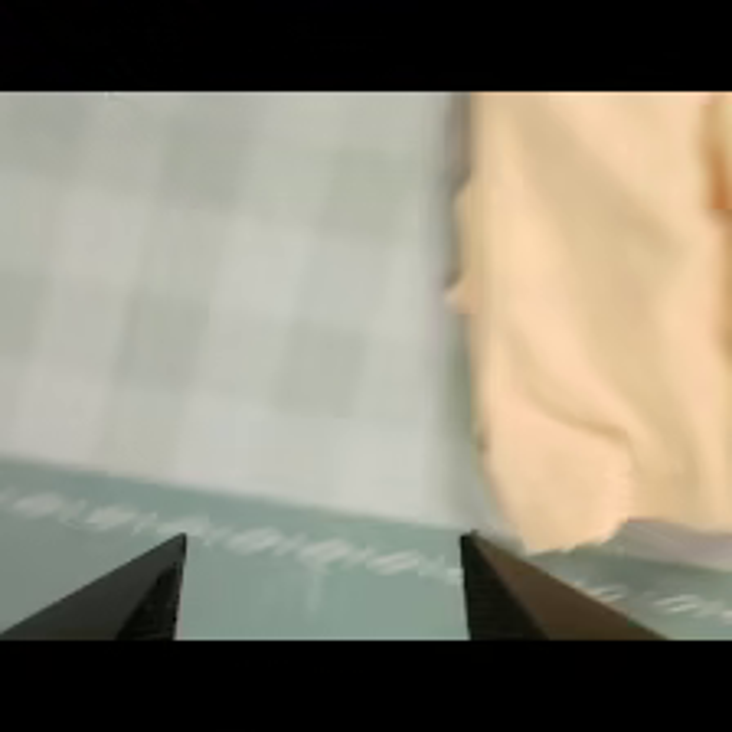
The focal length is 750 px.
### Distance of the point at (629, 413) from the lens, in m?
0.338m.

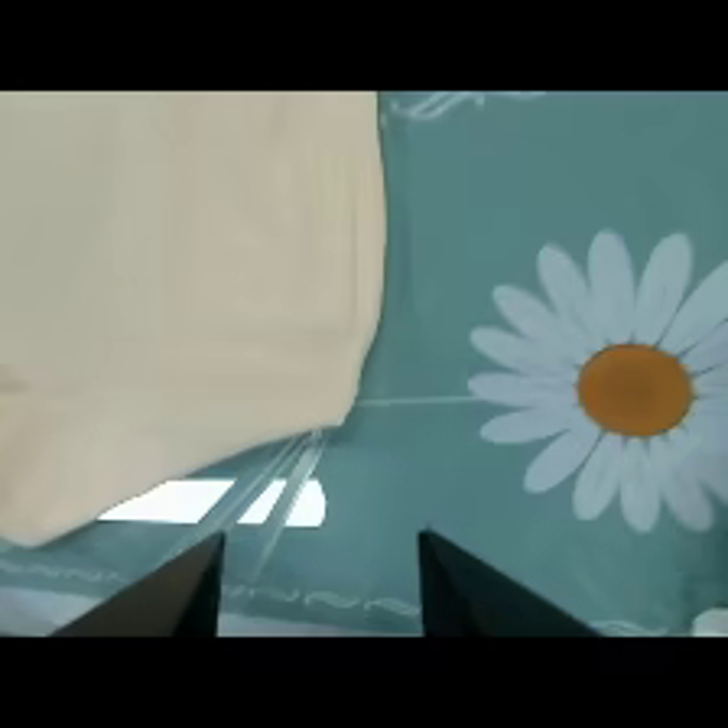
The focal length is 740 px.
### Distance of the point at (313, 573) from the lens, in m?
0.366m.

